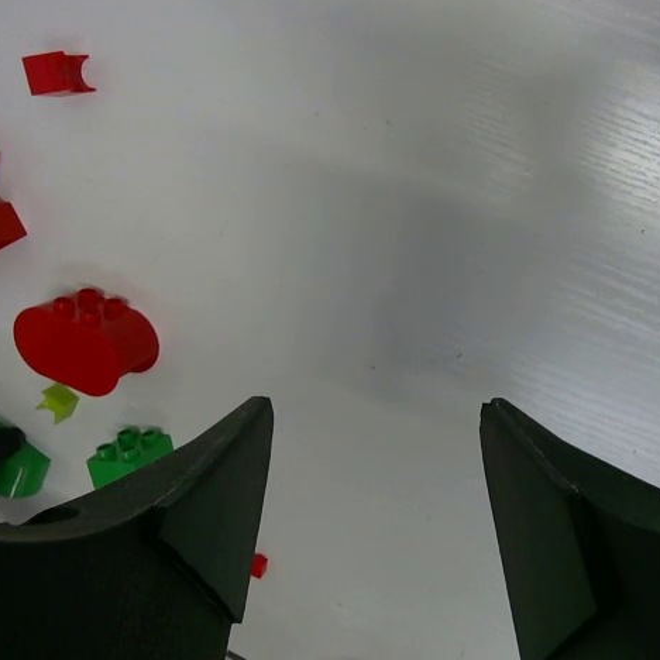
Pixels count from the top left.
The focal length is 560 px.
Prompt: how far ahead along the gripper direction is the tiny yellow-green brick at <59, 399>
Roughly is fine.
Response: 10 centimetres

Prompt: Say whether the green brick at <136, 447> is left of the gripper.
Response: Yes

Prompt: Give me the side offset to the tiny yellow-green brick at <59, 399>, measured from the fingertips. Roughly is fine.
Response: 18 centimetres left

